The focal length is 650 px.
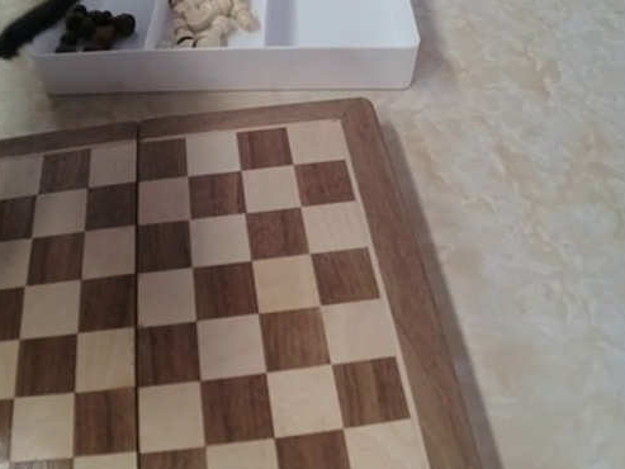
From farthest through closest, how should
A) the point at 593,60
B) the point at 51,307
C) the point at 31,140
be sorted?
the point at 593,60, the point at 31,140, the point at 51,307

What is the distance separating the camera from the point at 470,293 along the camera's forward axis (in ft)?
1.13

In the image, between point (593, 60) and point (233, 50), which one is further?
point (593, 60)

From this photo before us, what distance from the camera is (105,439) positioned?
26.7cm

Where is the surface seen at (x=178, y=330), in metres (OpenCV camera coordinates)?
(-0.063, 0.045, 0.299)

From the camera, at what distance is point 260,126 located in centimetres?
38.0

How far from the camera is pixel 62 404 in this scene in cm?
27.5

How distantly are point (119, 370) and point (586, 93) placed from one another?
363mm

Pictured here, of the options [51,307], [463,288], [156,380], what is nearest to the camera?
[156,380]

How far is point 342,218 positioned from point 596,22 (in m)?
0.31

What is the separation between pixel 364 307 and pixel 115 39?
0.30 meters

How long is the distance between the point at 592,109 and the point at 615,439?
0.773ft

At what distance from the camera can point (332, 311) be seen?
1.010 feet

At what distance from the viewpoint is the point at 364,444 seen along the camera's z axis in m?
0.27

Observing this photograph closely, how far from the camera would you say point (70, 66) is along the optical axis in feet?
1.35

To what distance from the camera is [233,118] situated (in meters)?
0.38

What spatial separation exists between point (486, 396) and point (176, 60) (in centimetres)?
27.9

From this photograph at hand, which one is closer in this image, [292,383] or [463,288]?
[292,383]

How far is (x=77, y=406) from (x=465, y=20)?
1.303 feet

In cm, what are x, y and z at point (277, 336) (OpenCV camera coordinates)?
(-1.6, 4.7, 29.9)

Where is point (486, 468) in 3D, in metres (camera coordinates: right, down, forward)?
(0.081, 0.108, 0.288)

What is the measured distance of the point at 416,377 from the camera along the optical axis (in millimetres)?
289

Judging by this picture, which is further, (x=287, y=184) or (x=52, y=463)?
(x=287, y=184)
